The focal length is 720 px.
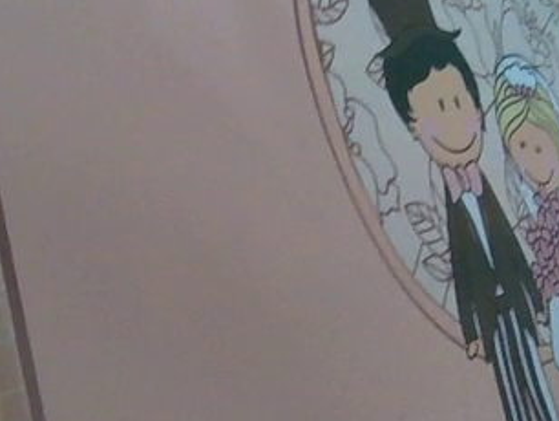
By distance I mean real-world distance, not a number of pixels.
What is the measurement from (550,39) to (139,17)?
126mm

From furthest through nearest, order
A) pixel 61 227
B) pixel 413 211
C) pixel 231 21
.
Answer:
1. pixel 413 211
2. pixel 231 21
3. pixel 61 227

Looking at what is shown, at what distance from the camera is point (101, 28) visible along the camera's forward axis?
0.300ft

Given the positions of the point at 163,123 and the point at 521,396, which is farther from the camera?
the point at 521,396

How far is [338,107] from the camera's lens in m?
0.121

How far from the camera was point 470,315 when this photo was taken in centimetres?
13.3

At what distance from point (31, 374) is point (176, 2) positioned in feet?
0.182

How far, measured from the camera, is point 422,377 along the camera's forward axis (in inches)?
4.69

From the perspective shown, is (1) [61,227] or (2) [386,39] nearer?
(1) [61,227]

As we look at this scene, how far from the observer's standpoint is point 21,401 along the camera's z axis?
2.81 inches

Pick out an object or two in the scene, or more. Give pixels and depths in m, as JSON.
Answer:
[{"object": "pink box", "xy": [192, 295], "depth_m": 0.091}]

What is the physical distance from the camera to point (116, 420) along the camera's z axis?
0.078 meters

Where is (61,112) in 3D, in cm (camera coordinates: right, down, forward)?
(-2.6, -1.2, 8.4)

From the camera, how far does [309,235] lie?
10.9cm

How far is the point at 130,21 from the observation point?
0.311ft

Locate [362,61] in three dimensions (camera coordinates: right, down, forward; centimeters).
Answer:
(1.4, -2.5, 13.0)

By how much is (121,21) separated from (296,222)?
0.037 meters

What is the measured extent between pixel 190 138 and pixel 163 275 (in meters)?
0.020
